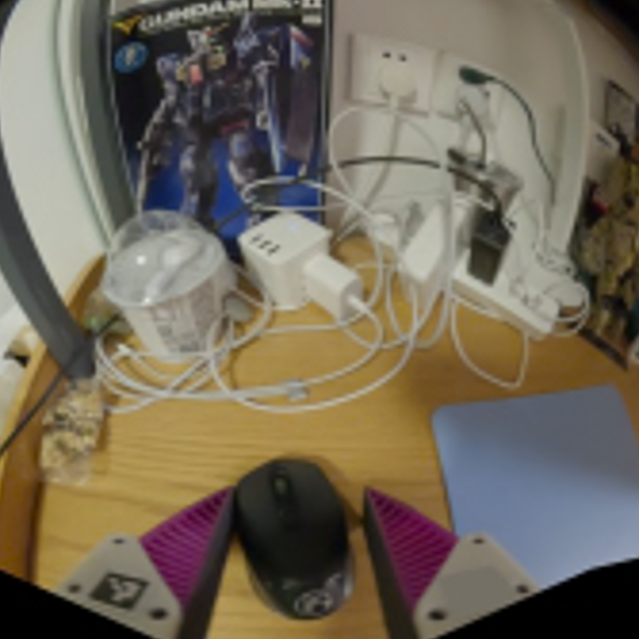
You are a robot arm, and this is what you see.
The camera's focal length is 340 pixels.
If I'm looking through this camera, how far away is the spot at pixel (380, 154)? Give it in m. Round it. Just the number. 0.42
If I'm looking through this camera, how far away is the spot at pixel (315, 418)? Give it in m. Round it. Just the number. 0.27
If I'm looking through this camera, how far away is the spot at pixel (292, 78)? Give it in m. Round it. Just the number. 0.26
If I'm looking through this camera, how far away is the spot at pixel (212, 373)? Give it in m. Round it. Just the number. 0.29
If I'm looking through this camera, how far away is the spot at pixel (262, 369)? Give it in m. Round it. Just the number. 0.31
